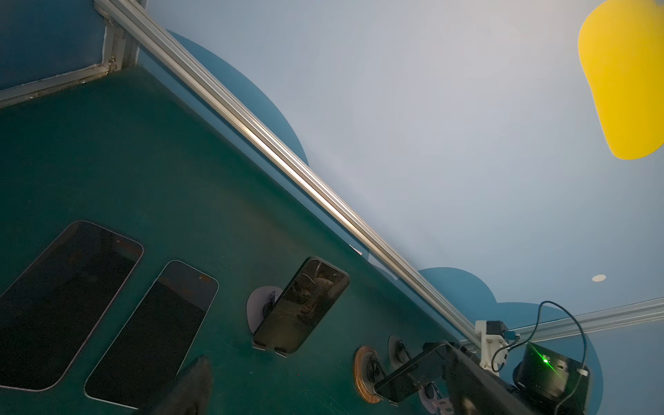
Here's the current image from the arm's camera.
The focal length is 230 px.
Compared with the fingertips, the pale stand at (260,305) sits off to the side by 10.1 cm to the left.
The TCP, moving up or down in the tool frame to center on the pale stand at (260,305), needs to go 17.5 cm down.
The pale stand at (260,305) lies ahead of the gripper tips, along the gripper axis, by 21.6 cm.
